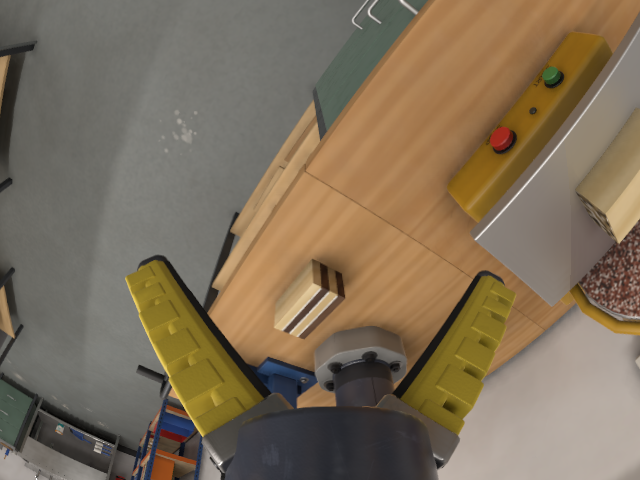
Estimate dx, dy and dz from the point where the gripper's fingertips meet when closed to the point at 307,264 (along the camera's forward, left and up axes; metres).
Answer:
(0.311, 0.019, -0.016)

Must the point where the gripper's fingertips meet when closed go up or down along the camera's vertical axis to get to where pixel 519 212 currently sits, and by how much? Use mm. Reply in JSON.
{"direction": "up", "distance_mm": 38}

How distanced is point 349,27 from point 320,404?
45.79 inches

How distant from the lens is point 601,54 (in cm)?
21.1

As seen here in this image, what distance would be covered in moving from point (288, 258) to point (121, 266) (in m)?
1.487

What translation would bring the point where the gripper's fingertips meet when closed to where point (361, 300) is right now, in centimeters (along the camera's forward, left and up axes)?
(35.7, -6.1, -7.5)

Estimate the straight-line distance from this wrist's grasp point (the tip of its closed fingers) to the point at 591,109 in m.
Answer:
0.233

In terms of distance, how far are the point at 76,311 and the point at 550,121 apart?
8.058 feet

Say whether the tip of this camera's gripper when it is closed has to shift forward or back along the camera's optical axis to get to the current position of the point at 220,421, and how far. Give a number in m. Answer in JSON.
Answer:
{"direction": "back", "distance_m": 0.059}

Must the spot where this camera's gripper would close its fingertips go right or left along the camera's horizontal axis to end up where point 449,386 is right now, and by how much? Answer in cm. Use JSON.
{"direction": "right", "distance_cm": 3.2}

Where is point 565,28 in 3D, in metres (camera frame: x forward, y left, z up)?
(0.250, -0.303, 0.261)

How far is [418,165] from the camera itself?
358mm

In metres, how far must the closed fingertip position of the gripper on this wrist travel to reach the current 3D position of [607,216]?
0.219

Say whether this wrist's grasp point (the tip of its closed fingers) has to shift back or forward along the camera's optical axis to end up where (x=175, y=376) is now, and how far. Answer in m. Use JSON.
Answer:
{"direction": "back", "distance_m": 0.051}

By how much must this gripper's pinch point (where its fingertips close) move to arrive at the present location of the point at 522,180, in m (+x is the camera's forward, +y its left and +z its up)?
(0.081, -0.149, 0.061)

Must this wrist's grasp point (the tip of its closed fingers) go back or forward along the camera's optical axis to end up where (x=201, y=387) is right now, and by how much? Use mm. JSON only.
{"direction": "back", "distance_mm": 52}

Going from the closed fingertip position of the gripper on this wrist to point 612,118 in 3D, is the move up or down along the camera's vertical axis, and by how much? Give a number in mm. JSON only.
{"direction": "up", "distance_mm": 113}

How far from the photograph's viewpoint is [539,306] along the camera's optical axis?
1.723 ft

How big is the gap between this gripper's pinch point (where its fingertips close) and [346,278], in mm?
334

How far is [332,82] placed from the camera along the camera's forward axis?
0.667m
